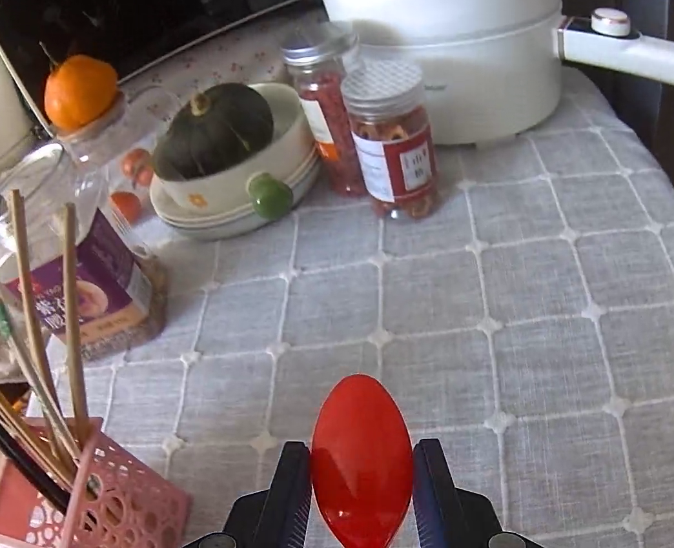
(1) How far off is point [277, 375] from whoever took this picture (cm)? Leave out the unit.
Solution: 32.0
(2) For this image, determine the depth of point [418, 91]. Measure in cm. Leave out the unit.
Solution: 31.0
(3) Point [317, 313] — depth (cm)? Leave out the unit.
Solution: 34.8
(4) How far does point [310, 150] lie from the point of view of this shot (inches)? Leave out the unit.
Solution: 16.1
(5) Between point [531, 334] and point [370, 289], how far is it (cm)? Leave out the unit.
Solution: 12.0
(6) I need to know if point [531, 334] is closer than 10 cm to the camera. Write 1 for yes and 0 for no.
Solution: 0
